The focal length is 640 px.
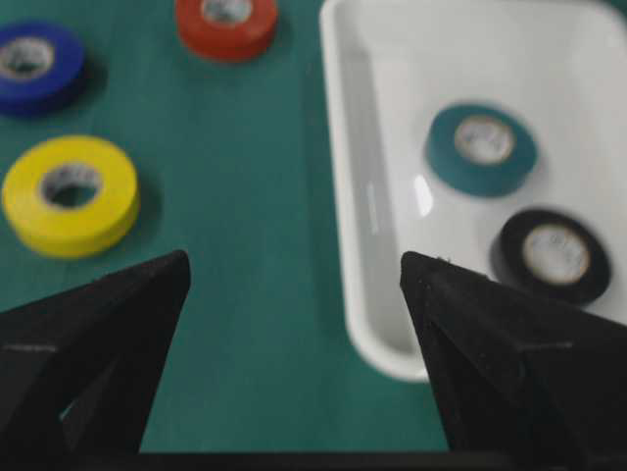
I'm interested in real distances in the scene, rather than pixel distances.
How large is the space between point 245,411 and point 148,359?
19.1 centimetres

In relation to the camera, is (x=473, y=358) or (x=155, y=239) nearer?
(x=473, y=358)

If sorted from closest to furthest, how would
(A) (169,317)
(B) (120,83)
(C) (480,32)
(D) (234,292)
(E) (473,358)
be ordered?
(E) (473,358) < (A) (169,317) < (D) (234,292) < (B) (120,83) < (C) (480,32)

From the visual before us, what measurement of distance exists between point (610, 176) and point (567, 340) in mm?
382

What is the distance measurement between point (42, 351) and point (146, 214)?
11.43 inches

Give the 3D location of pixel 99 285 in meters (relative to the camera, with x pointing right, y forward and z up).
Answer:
(-0.041, 0.123, -0.008)

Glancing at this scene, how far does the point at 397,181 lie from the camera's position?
407 millimetres

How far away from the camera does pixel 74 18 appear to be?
461 millimetres

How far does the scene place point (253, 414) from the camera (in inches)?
12.23

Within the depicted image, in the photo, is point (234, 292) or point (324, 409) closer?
point (324, 409)

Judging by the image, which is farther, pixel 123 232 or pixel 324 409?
pixel 123 232

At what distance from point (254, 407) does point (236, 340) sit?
1.48 inches

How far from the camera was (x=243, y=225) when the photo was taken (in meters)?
0.37

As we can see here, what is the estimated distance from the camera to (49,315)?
104mm

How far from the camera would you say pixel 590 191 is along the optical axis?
1.375 ft

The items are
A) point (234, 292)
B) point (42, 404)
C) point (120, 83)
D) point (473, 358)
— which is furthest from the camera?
point (120, 83)

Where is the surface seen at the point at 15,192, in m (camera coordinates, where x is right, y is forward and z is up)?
(-0.160, 0.345, 0.027)

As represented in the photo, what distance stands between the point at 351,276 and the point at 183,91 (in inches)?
7.75

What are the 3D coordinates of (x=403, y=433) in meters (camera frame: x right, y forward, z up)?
(0.046, 0.313, -0.093)

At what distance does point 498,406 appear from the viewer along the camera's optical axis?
0.392ft

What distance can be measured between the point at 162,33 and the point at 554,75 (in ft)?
0.97

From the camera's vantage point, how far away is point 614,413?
78 millimetres

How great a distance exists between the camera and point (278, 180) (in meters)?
0.40
